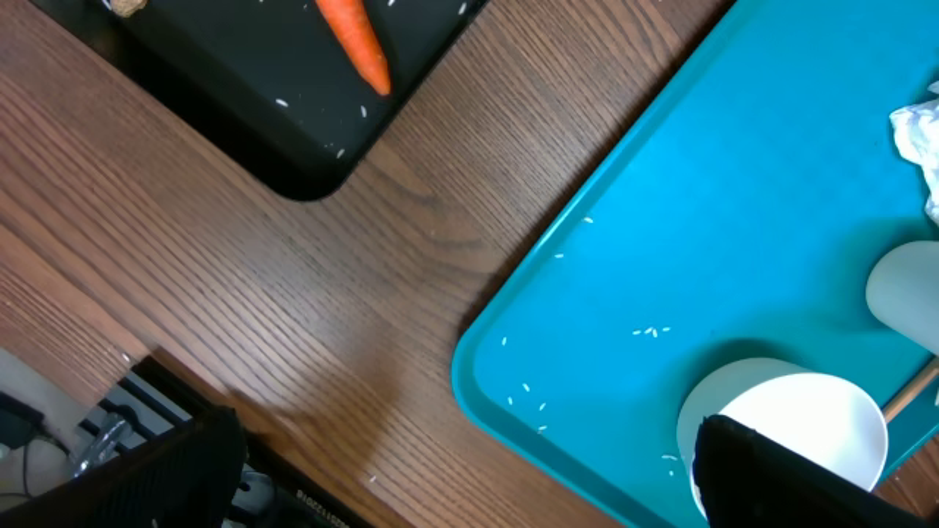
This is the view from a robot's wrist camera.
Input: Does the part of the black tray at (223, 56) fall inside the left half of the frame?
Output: yes
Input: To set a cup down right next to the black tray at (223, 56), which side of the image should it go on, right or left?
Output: left
